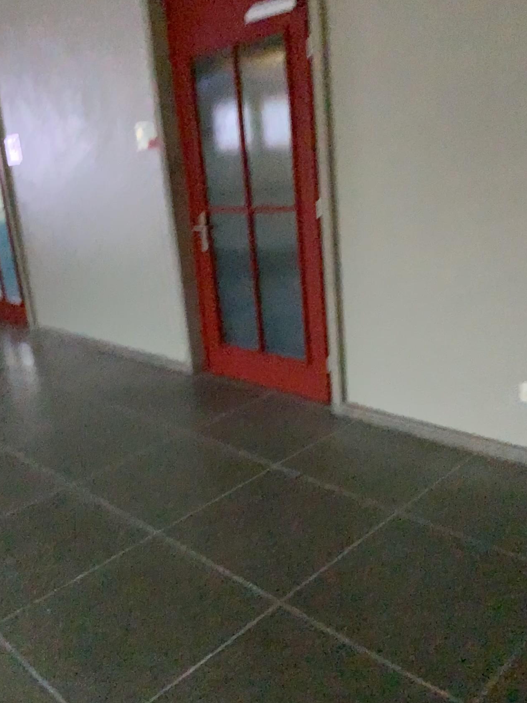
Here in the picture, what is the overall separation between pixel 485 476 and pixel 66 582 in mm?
1735

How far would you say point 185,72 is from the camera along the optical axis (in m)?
3.94

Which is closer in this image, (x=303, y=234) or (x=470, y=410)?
(x=470, y=410)

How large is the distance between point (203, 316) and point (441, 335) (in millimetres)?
1791

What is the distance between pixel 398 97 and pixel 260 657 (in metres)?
2.31

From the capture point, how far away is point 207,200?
4.14 m

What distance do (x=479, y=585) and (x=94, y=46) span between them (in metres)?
4.02

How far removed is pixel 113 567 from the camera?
2453 mm

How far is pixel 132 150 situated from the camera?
14.5 feet

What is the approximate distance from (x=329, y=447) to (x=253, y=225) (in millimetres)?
1397

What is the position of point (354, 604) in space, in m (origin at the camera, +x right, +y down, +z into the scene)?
(0.29, 0.80, 2.15)

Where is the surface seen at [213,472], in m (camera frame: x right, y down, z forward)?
(-0.23, 0.56, 3.11)

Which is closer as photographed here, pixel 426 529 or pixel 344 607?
pixel 344 607

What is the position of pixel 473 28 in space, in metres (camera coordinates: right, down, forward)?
(0.83, -1.28, 2.61)

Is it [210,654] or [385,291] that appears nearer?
[210,654]

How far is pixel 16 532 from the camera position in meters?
2.74

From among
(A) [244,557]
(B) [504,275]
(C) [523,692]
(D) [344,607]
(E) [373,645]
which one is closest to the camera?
(C) [523,692]

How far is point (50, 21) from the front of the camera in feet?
15.4

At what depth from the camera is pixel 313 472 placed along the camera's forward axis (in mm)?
3027

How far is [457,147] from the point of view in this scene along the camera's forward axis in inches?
110

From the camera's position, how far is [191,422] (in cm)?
370

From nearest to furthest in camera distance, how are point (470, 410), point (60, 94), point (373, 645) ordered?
point (373, 645) < point (470, 410) < point (60, 94)

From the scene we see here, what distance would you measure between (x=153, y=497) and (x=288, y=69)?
2198 mm
